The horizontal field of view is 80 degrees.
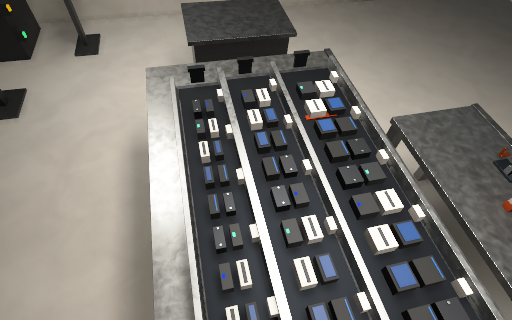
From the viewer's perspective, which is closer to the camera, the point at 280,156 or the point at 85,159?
the point at 280,156

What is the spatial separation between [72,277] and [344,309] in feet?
6.38

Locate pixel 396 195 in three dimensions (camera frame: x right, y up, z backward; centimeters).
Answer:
(75.1, -19.0, -164.6)

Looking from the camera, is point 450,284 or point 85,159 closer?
point 450,284

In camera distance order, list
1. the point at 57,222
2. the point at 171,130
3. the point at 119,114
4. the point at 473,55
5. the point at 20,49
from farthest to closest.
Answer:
the point at 473,55
the point at 20,49
the point at 119,114
the point at 57,222
the point at 171,130

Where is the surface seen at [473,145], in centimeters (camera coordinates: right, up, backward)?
(144.1, 9.6, -204.0)

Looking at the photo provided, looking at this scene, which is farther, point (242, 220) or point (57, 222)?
point (57, 222)

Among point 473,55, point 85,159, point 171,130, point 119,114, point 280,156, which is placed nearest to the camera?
point 280,156

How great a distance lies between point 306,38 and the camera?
14.088ft

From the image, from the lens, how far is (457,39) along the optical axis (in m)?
4.47

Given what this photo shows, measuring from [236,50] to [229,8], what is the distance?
505 mm

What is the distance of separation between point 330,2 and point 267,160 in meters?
4.24

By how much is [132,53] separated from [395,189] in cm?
352.3

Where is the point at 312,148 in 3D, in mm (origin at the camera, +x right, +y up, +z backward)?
(329, 67, -1792)

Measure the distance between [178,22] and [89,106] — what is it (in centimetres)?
189.8

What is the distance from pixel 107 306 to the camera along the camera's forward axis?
6.943 ft

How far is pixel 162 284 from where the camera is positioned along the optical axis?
1413 mm

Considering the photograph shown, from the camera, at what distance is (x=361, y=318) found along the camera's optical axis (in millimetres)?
1321

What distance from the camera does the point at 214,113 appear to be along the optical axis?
2034mm

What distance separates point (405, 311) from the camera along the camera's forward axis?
4.280 feet

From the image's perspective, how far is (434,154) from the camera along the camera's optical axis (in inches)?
77.76

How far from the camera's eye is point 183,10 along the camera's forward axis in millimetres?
2985

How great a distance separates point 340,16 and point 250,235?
431.1 cm
